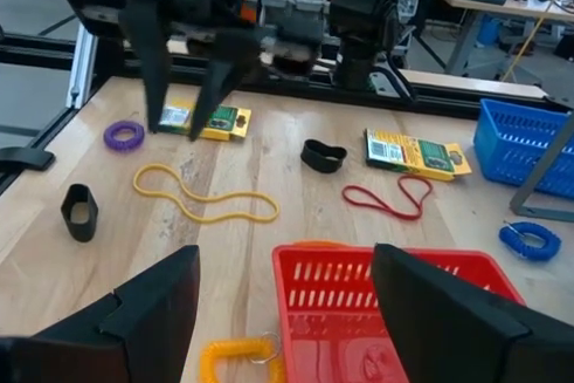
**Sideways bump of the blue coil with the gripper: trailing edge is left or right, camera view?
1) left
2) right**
1

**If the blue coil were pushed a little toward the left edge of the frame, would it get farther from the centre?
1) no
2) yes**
1

